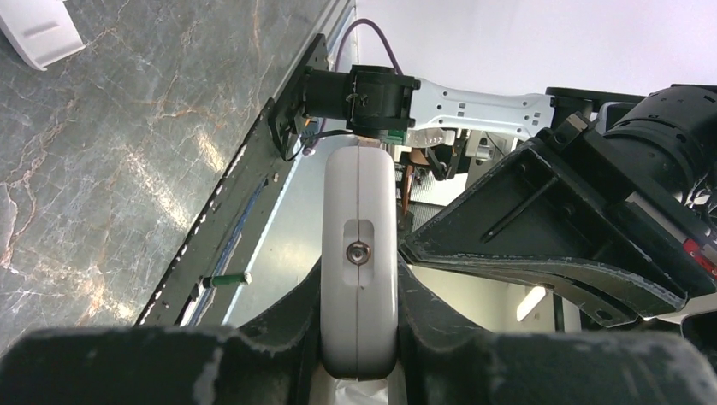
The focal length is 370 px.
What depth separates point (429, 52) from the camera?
0.75 metres

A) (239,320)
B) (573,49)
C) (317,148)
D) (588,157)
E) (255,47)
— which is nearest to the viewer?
(588,157)

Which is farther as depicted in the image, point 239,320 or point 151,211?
point 239,320

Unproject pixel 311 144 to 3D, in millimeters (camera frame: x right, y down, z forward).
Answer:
(-73, -89, 574)

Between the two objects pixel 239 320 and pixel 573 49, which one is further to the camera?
pixel 573 49

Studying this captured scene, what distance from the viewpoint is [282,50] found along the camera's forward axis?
43.6 cm

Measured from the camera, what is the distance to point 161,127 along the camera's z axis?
10.44 inches

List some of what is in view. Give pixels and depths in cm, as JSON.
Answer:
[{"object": "remote control", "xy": [359, 255], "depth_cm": 7.9}, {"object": "small green cylinder", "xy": [226, 278], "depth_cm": 36.1}]

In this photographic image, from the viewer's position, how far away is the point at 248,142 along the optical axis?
0.39 metres

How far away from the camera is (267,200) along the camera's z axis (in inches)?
17.93

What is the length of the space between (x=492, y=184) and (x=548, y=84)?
0.69 meters

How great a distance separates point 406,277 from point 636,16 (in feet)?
2.49

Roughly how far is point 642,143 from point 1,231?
32.4cm

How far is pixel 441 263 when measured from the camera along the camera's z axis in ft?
0.56

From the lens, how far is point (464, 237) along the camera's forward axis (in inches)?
6.83

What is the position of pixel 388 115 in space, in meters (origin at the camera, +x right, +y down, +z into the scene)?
(0.037, -0.107, 0.457)

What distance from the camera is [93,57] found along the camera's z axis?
0.674ft

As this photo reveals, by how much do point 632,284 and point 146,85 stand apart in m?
0.30
